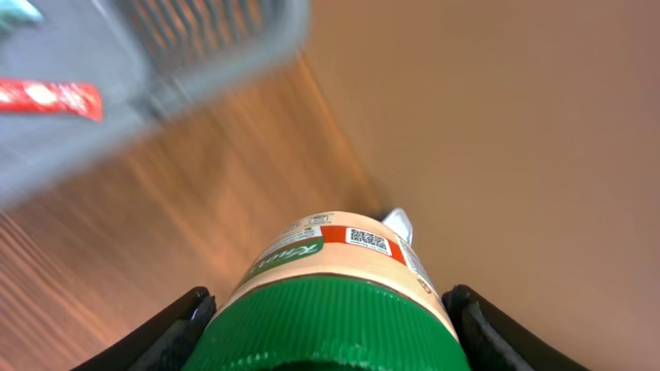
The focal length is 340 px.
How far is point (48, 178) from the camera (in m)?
0.369
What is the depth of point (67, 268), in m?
0.375
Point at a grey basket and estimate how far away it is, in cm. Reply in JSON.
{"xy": [161, 52], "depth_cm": 41.2}
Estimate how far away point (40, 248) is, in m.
0.360
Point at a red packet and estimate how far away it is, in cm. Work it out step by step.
Location: (28, 97)
Opposite edges: (50, 112), (51, 83)
Apparent size = √((51 - 50)² + (112 - 83)²) = 29 px
Real size ≈ 3.0 cm
Depth = focal length · real size / apparent size = 340 · 3.0 / 29 = 35.2 cm
